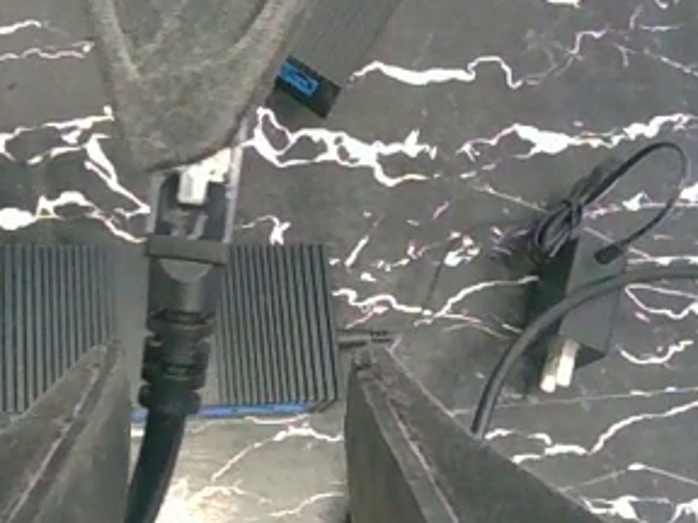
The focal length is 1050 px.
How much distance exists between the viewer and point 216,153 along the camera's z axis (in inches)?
5.38

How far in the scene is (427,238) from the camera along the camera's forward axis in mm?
483

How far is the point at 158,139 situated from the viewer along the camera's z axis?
132 millimetres

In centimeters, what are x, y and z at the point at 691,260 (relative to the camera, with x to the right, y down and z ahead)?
(16.4, -0.1, 52.7)

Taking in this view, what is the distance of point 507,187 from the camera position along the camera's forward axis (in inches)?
19.92

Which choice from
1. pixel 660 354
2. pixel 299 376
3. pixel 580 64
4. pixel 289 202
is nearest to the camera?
pixel 299 376

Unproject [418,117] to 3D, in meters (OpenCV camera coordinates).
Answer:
(0.031, -0.068, 0.502)

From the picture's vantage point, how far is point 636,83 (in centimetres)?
55.1

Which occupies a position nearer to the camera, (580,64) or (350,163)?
(350,163)

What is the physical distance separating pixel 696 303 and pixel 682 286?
10 mm

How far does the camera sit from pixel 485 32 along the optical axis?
530mm

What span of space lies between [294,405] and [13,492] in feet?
1.105

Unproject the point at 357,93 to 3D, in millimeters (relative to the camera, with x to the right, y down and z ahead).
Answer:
(3, -80, 496)

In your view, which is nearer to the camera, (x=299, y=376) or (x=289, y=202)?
(x=299, y=376)

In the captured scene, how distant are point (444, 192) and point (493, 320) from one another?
6.3 cm

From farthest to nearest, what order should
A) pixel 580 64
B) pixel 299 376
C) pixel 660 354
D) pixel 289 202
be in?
pixel 580 64, pixel 660 354, pixel 289 202, pixel 299 376

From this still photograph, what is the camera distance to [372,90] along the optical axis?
499 millimetres

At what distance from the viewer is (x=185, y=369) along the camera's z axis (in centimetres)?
14.1

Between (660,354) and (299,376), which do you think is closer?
(299,376)

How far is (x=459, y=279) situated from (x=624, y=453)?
10.5 cm

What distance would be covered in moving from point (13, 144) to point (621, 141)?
0.969ft

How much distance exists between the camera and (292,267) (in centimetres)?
43.1

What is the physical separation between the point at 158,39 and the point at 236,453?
0.315m
